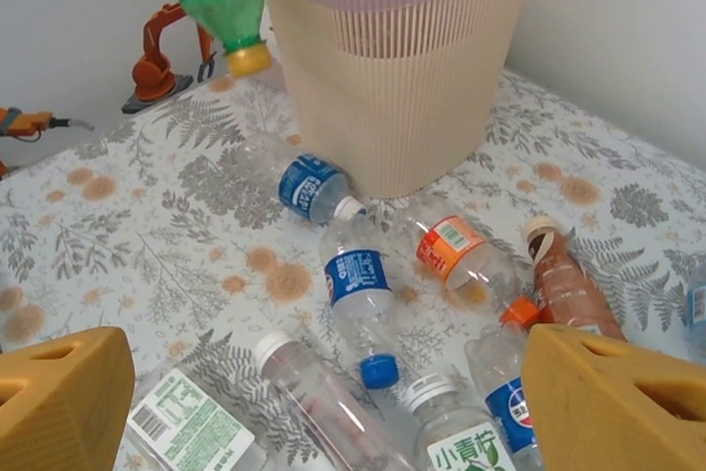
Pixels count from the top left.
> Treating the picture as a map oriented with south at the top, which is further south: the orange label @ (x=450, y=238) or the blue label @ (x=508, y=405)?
The orange label.
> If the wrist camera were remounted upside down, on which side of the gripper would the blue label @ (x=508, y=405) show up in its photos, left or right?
Left.
